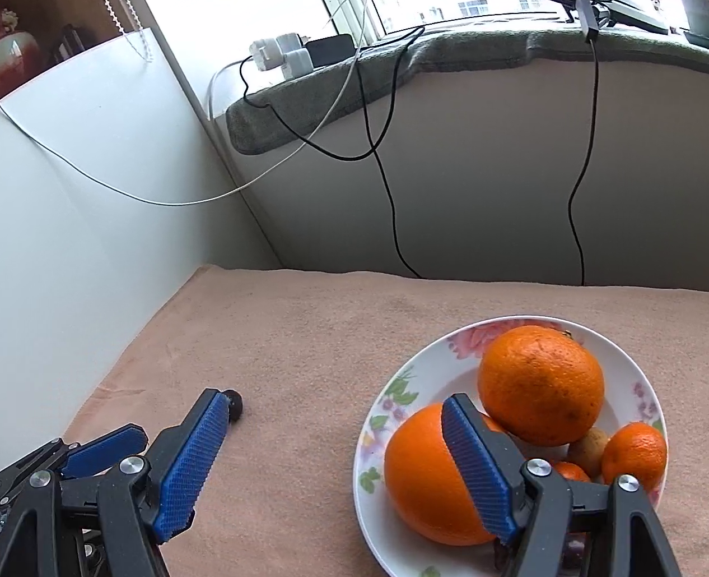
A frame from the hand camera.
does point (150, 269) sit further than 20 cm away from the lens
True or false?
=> true
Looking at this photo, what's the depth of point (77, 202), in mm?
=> 314 mm
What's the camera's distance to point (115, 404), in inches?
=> 12.8 in
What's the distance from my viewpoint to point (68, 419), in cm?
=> 30.1 cm
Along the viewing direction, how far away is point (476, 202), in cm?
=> 38.2 cm
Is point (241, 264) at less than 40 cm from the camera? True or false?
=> false
